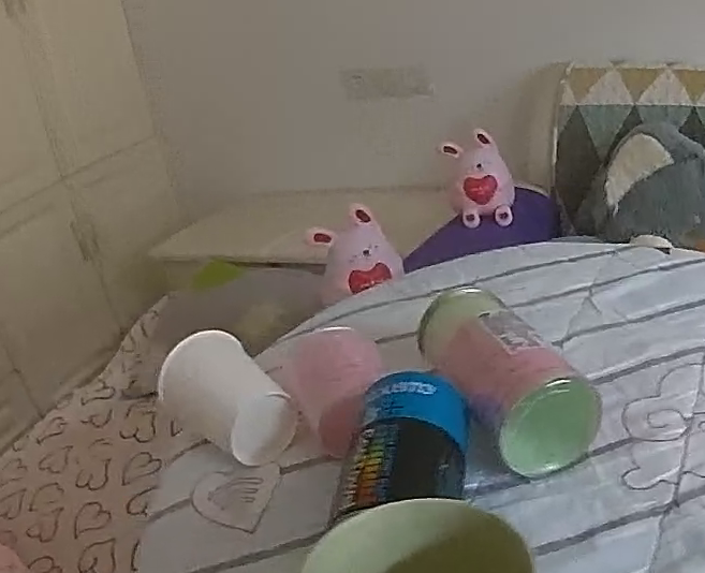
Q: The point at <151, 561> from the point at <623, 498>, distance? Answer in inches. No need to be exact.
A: 11 inches
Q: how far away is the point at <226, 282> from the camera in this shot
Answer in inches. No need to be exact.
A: 57 inches
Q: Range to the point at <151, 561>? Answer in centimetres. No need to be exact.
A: 37 centimetres
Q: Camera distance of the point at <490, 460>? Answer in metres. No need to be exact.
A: 0.38 metres
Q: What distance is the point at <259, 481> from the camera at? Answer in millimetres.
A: 407 millimetres
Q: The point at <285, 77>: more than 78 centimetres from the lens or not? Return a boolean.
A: True
